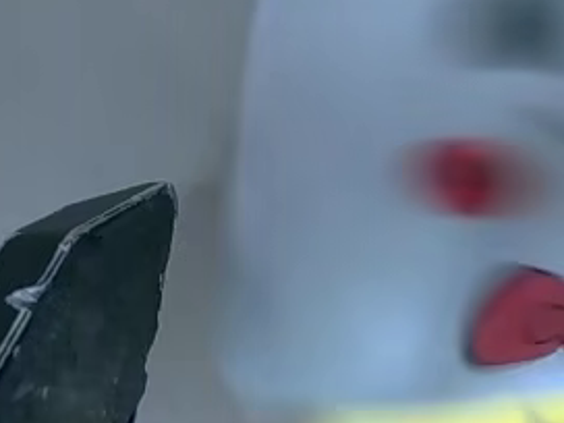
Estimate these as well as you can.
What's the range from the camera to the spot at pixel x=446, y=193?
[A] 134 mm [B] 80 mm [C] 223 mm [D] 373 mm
[B]
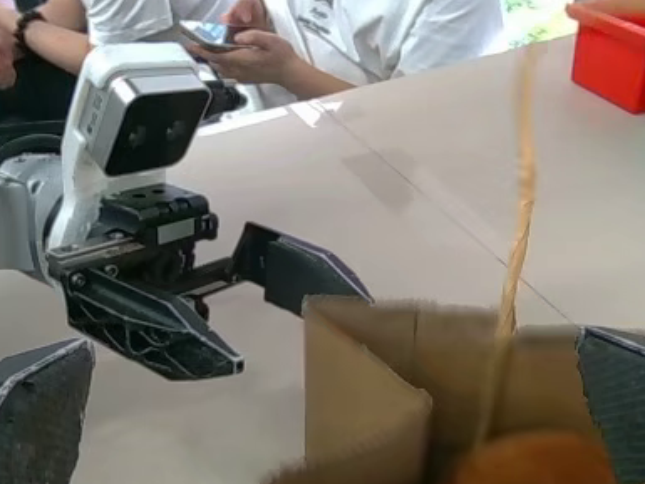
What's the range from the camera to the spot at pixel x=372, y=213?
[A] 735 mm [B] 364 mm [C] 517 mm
[C]
